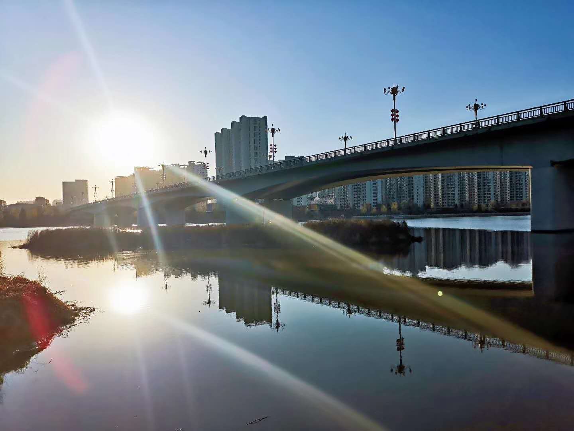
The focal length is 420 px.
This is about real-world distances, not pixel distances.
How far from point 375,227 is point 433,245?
677cm

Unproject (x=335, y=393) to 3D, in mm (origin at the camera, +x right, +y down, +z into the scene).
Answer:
(1018, 3733, 8766)

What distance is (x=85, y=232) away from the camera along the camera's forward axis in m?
52.9

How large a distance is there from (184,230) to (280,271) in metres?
25.4

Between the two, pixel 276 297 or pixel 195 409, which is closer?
pixel 195 409

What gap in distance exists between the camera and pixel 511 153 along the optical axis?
42.9 m

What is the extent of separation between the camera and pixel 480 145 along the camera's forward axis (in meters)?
44.9

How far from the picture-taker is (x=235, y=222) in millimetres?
77500

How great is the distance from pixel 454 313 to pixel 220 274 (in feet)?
51.9

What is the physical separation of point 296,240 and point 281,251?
6.82 metres

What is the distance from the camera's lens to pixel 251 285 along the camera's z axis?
2300 cm

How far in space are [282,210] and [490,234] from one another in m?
37.0

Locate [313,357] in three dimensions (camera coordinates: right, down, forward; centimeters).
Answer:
(72, 379, 1116)

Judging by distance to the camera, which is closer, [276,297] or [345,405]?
[345,405]

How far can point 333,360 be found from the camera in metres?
10.8

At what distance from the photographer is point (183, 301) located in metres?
19.4

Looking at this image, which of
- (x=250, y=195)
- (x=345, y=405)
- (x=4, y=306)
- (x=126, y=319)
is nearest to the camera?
(x=345, y=405)

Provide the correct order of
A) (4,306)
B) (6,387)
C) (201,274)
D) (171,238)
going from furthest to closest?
(171,238), (201,274), (4,306), (6,387)

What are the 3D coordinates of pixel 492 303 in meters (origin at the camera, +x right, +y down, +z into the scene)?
(8.29, 3.53, 16.84)

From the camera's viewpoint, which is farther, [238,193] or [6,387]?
[238,193]

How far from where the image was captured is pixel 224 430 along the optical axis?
7.40 metres

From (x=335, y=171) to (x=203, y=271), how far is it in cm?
3505

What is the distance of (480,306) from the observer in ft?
53.5
